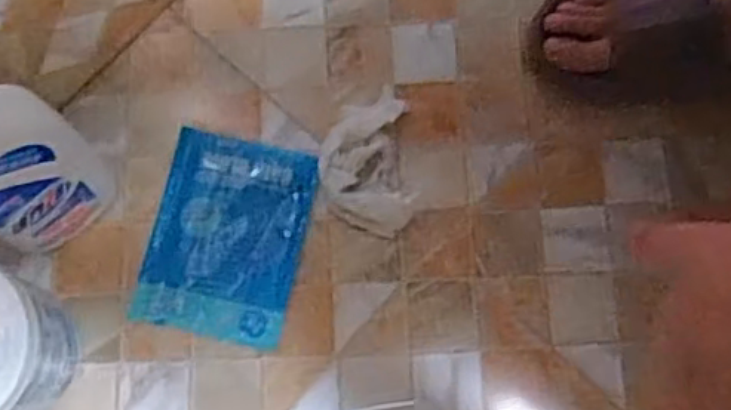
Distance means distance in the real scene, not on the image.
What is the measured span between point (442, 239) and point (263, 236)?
0.448ft

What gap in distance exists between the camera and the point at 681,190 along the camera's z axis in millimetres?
678

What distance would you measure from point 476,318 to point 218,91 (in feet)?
0.878

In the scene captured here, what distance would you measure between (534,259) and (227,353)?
24.3 centimetres

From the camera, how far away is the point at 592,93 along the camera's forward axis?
2.186 feet

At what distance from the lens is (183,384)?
2.099ft

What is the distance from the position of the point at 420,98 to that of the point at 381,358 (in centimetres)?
20.5

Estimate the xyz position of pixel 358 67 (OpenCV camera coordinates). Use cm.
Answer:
(-0.6, -11.1, 69.4)

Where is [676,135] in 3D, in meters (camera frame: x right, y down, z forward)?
(0.243, -0.054, 0.673)

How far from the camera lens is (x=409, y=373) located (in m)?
0.644

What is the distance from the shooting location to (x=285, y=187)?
2.183 ft

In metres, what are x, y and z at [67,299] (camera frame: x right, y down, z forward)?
(-0.221, 0.070, 0.649)

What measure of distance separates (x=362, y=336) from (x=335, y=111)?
0.178 m

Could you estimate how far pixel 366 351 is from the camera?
64.8cm

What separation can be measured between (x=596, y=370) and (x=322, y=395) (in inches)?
8.07

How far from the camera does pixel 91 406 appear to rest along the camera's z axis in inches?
25.06

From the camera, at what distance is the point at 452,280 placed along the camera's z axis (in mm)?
661

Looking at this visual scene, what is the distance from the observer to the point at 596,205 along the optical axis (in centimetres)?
67.8
